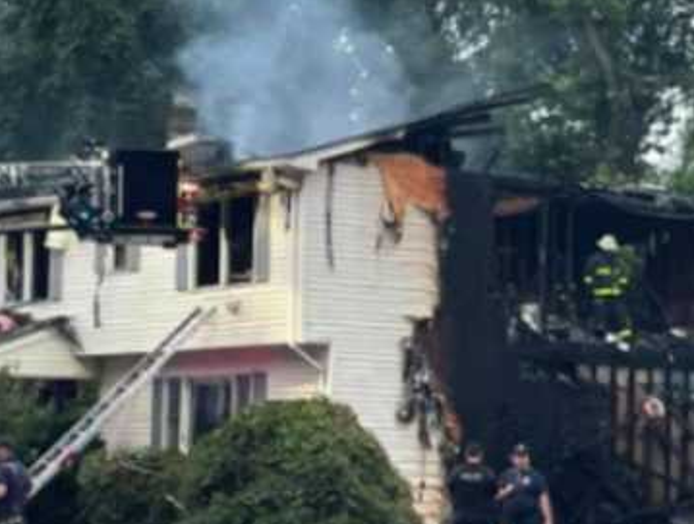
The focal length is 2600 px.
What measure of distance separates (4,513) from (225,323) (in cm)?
1187

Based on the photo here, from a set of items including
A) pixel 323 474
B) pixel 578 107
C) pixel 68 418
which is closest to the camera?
pixel 323 474

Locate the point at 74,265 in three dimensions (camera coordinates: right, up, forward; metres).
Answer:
(-4.19, -0.06, 39.91)

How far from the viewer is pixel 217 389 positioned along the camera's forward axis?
1470 inches

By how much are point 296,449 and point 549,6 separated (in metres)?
20.2

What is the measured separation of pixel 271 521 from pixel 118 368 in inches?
319

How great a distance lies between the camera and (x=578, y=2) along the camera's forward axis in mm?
49930

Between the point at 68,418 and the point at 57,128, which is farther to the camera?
the point at 57,128

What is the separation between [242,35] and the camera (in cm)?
5136

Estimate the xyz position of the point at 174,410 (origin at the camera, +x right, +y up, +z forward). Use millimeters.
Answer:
(-2522, -2182, 38042)

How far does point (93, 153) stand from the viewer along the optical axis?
26468 millimetres

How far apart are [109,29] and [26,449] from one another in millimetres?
19070

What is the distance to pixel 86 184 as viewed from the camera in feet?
85.3

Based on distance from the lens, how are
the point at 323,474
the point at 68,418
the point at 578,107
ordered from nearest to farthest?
the point at 323,474 < the point at 68,418 < the point at 578,107

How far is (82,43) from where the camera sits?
5412 centimetres

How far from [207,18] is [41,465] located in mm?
19331

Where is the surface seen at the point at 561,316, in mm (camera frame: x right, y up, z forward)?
(3035, -766, 36711)

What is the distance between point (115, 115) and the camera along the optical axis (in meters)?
54.4

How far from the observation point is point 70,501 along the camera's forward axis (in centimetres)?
3812

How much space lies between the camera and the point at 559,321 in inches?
1438

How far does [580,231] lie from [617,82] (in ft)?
45.6

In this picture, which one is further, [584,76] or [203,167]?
[584,76]

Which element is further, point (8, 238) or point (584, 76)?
point (584, 76)
